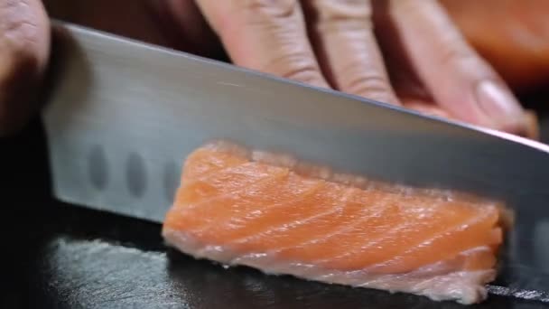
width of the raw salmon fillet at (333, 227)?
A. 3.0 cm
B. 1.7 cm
A
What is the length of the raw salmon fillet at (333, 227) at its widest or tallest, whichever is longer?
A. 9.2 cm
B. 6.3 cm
A
